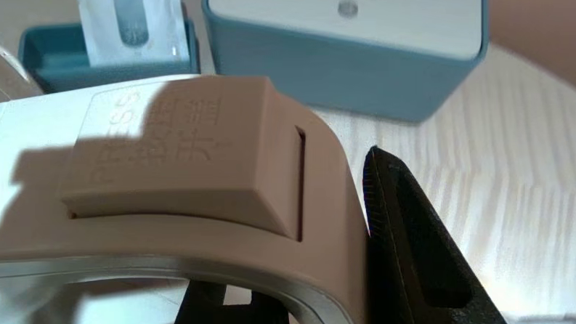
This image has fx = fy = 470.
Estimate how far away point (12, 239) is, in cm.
7.8
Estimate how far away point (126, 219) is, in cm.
7.3
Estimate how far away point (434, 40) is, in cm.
26.7
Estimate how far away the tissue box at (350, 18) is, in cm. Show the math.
Real size ≈ 16.5 cm
Endpoints: (205, 18), (487, 18)
Size in pixels = 487 - 205 = 282 px
Depth = focal length * real size / size in pixels = 470 * 16.5 / 282 = 27.5 cm
